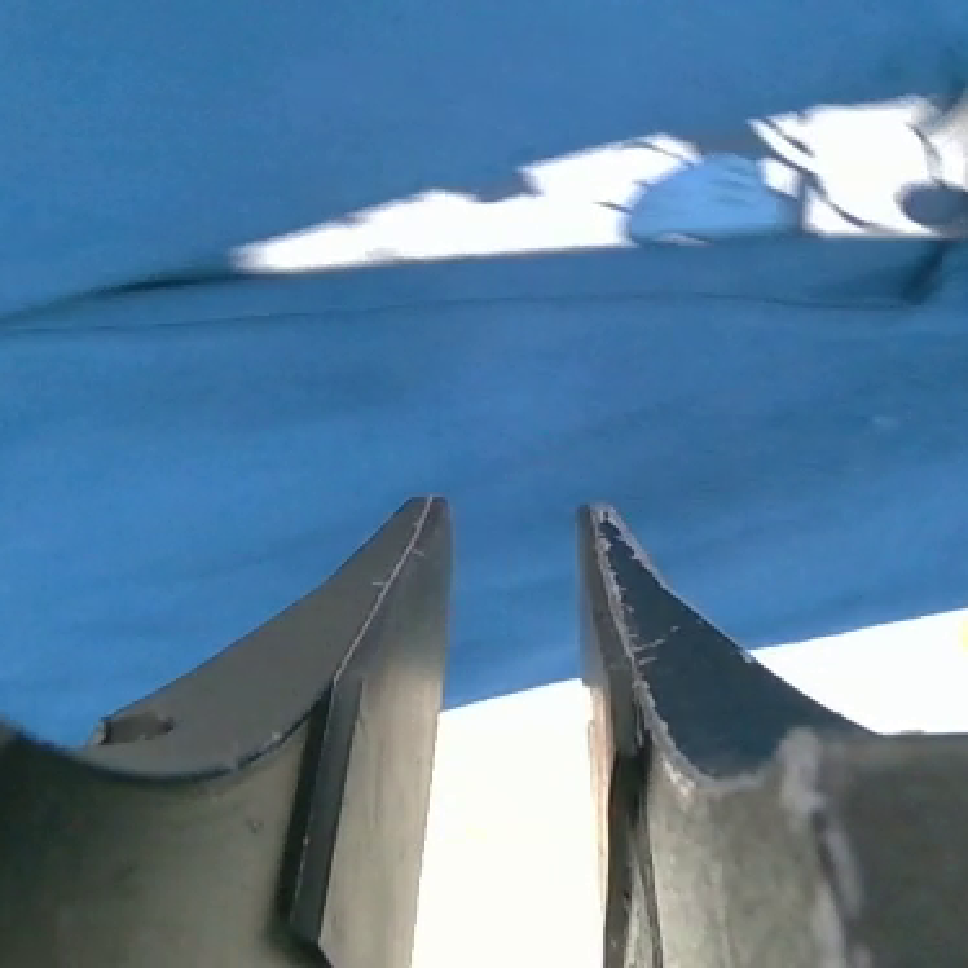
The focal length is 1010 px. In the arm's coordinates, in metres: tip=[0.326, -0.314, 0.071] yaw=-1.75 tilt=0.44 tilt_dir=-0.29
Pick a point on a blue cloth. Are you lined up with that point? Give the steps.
Blue cloth: at (97, 9)
Where the gripper would land: (505, 371)
Error right in the image: about -0.066 m
Error up in the image: about 0.067 m
Image right, in the arm's axes = (cos(yaw), sin(yaw)) = (cos(-1.75), sin(-1.75)) = (-0.178, -0.984)
Image up, in the arm's axes = (-sin(yaw), cos(yaw)) = (0.984, -0.178)
Move = error right * image right + error up * image up = -0.066 * (-0.178, -0.984) + 0.067 * (0.984, -0.178) = (0.078, 0.053) m
New position = tip + move = (0.326, -0.314) + (0.078, 0.053) = (0.404, -0.261) m
Distance to move = sqrt(0.078^2 + 0.053^2) = 0.094 m
Lined up (within 0.02 m)? 0.094 >= 0.02, so no
